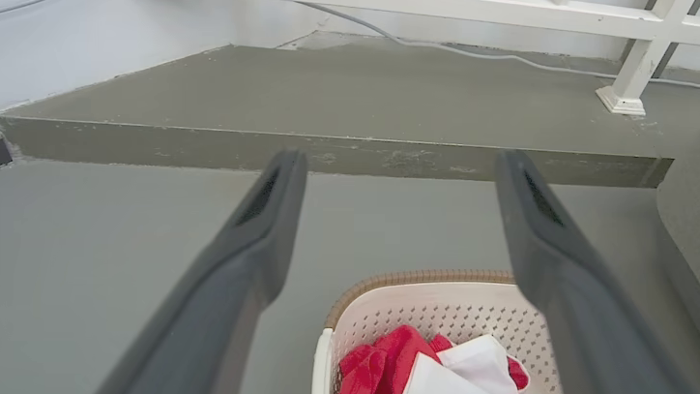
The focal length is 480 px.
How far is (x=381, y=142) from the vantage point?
2.361ft

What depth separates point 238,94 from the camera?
2.499 ft

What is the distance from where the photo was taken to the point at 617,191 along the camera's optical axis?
0.795 meters

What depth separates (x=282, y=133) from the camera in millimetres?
707

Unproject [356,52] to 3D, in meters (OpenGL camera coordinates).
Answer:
(0.010, 0.282, -0.894)

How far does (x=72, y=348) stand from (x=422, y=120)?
1.815 feet

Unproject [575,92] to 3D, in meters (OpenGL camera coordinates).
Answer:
(0.441, 0.204, -0.877)

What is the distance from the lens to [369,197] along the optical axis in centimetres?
73.4

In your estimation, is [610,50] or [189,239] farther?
[610,50]

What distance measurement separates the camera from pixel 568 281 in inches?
2.67

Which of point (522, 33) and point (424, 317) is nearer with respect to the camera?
point (424, 317)

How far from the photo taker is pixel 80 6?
64.8 centimetres

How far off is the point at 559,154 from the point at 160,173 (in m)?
0.629

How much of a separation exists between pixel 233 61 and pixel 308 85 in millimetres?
150

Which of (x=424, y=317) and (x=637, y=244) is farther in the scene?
(x=637, y=244)

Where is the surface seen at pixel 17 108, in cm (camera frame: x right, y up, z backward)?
(-47.4, 12.6, -67.8)

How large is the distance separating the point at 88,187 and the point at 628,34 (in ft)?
2.911

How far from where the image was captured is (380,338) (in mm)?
512

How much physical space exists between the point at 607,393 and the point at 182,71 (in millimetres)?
835

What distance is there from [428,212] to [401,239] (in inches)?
2.77

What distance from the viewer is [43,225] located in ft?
2.122
